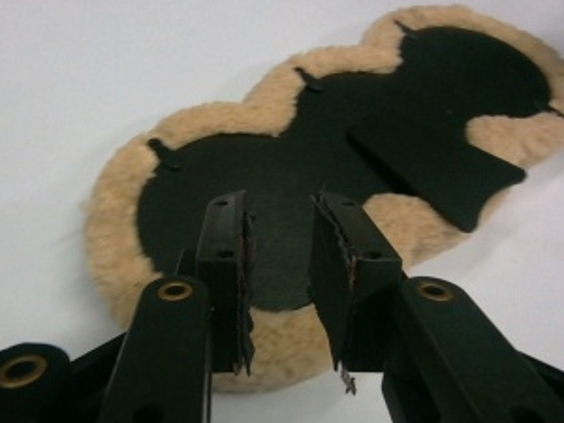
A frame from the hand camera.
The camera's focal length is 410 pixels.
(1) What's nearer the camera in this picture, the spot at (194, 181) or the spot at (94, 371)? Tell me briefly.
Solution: The spot at (94, 371) sits closer.
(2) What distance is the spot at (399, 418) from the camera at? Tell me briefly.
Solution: Estimated at 7.2 cm.
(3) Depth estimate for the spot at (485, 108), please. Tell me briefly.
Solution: The depth is 23.0 cm.
